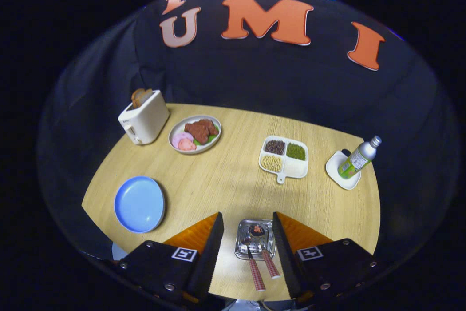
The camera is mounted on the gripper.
Check whether the width of the food tray @ <294, 167> is under 20 cm.

Yep.

What's the distance from my viewpoint to the small white dish @ <348, 183>? (Unit: centimetres) Number only.

37.6

what depth is the round blue plate at
(Unit: centimetres) Number only.

33.4

Hey, which is nearer the camera, the bottle or the food tray @ <294, 167>?

bottle

